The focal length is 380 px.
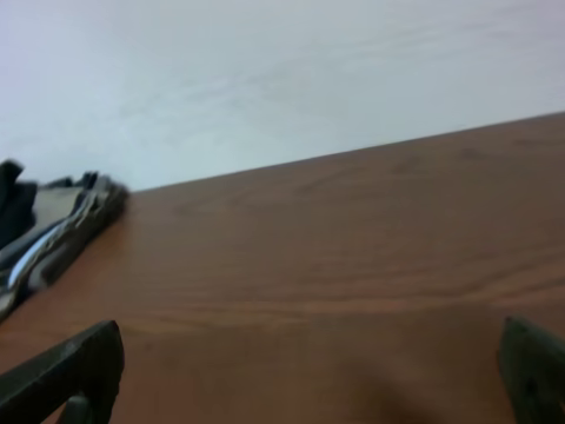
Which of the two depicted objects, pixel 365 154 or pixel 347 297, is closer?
pixel 347 297

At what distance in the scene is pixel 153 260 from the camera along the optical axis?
49.0 cm

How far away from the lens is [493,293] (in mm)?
289

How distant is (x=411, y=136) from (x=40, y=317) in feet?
1.752

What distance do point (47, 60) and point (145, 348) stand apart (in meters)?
0.495

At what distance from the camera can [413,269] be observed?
339 mm

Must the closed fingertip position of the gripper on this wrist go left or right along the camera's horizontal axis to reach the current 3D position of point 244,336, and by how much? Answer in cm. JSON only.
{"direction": "left", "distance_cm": 3.9}

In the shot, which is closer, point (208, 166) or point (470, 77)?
point (470, 77)

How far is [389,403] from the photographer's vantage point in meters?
0.244

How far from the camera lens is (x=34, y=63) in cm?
61.3

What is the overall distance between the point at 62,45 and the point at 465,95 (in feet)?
1.946

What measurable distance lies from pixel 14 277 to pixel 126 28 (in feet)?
1.191

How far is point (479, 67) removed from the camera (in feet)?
1.605

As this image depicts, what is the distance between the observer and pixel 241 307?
36.6cm

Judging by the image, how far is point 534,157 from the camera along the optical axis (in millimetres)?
429

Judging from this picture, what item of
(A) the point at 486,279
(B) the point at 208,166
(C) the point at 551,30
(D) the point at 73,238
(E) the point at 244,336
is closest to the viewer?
(A) the point at 486,279

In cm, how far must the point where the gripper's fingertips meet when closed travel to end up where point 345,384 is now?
19.5

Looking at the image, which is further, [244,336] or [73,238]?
[73,238]

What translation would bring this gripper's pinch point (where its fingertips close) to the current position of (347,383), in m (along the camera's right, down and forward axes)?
(0.040, 0.086, 0.171)

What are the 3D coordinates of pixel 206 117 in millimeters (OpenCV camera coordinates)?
(-117, -147, 602)

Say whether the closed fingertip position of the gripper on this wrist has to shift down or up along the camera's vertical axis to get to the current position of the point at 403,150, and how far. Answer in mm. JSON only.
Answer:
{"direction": "up", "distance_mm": 124}

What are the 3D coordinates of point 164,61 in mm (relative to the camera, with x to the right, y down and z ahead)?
(-172, -220, 568)

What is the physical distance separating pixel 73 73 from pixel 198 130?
20.7 cm

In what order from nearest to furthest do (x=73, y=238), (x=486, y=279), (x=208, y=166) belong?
(x=486, y=279) → (x=73, y=238) → (x=208, y=166)

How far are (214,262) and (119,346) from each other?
0.348 meters

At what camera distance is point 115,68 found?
0.590 m

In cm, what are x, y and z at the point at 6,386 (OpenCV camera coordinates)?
(-4.7, 3.0, 6.9)
